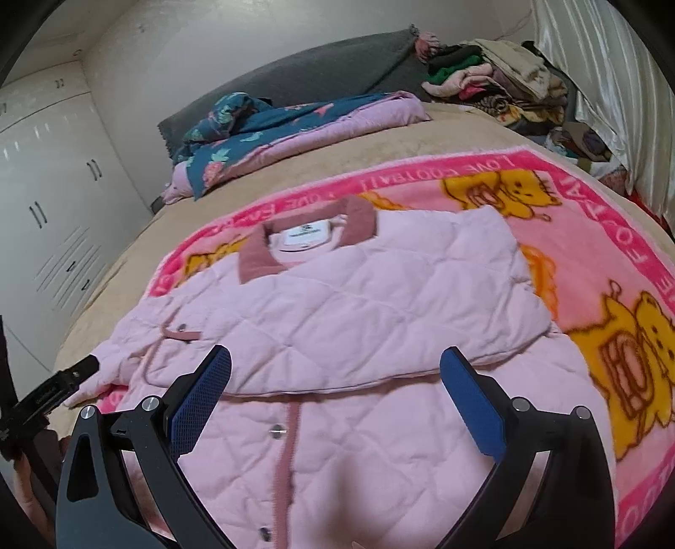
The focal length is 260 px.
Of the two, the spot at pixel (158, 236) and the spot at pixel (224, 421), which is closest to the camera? The spot at pixel (224, 421).
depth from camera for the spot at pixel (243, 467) Approx. 16.6 cm.
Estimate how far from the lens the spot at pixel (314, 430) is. Approx. 18.4 cm.
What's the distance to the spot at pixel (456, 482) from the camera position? Approx. 11.8 cm.
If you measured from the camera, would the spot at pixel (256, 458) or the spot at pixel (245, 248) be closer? The spot at pixel (256, 458).
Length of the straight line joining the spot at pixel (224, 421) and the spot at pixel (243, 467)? Approx. 5.5 cm.
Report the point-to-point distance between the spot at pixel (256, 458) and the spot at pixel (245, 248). Approx. 33.0 cm.
